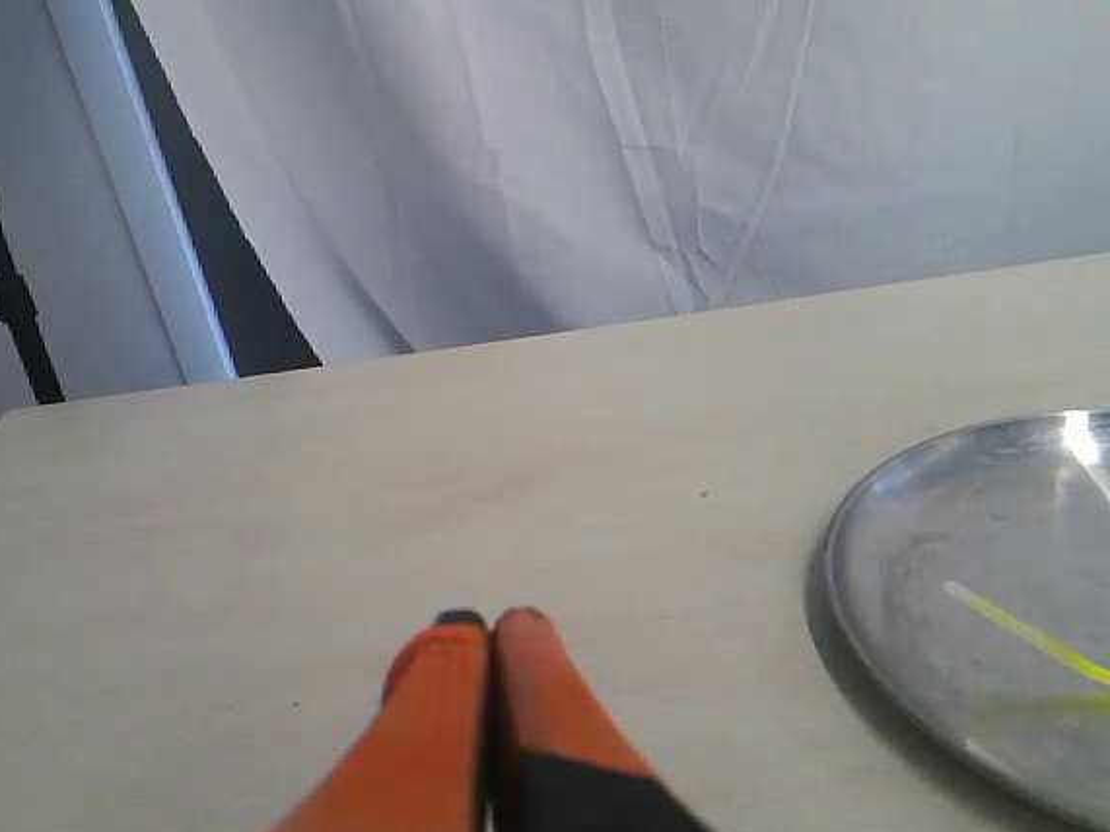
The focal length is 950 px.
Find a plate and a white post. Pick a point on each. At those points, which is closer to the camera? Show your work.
Plate: pixel (877, 623), depth ≈ 37.0 cm
White post: pixel (140, 216), depth ≈ 91.6 cm
Compare the depths: 37.0 < 91.6
Answer: plate
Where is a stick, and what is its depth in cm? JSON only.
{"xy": [1023, 634], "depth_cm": 36.0}
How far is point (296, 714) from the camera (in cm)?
38.8
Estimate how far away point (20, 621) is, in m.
0.473
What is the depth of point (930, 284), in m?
0.669
